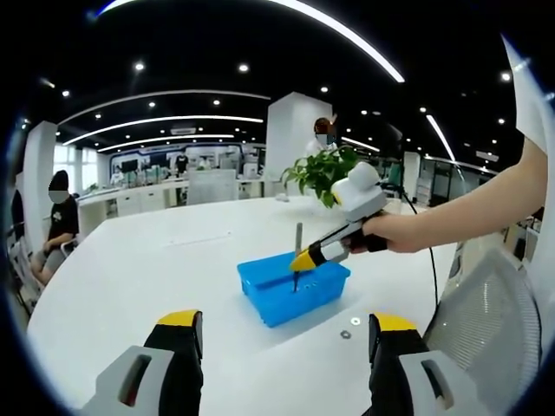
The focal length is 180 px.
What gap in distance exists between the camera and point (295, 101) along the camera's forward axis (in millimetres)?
2749

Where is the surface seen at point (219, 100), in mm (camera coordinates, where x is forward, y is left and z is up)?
(3317, 1554, 2922)

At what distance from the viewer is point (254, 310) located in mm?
275

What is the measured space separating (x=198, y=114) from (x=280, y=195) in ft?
13.80

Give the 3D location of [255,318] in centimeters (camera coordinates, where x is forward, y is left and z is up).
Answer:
(25.8, 4.9, -14.6)

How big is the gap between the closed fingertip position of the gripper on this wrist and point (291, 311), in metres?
0.15

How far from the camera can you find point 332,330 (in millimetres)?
237

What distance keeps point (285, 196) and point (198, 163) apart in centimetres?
449.7

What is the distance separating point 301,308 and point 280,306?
4.3cm

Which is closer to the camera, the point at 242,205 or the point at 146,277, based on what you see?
the point at 146,277

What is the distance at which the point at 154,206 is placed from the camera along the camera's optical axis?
2.02 meters

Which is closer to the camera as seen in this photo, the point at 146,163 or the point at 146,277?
the point at 146,277

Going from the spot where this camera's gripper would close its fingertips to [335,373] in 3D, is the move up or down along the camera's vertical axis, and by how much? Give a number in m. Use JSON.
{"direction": "down", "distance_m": 0.122}

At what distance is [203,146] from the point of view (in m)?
4.51

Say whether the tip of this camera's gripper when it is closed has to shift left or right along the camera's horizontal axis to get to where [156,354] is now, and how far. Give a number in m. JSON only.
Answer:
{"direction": "left", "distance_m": 0.056}

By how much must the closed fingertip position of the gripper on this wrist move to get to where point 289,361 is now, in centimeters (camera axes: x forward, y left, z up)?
(6.9, 0.0, -11.3)

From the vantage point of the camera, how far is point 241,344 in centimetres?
20.6

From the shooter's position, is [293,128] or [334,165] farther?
[293,128]

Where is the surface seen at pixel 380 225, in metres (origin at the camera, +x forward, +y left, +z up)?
(0.227, -0.128, 0.000)

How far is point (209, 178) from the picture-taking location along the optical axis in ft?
5.00

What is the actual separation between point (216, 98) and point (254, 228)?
4.13 metres

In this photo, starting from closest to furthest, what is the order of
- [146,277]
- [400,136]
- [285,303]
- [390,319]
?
[390,319] → [285,303] → [146,277] → [400,136]

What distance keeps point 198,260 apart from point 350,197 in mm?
376

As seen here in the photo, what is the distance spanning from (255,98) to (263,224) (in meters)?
3.97

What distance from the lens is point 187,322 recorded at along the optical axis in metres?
0.08

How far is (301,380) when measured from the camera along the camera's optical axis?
6.21 inches

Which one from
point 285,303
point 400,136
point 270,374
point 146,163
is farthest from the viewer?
point 146,163
